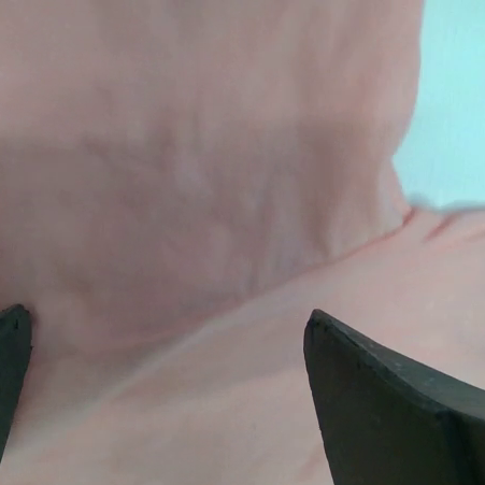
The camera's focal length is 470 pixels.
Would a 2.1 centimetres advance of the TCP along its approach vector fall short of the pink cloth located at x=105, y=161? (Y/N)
Y
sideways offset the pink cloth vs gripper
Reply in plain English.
Should be 1.9 centimetres left.
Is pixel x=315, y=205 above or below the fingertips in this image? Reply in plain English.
Pixel x=315, y=205 appears above the fingertips in the image.
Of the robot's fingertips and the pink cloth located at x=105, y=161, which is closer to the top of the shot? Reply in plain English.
The pink cloth located at x=105, y=161 is closer to the top edge than the robot's fingertips.
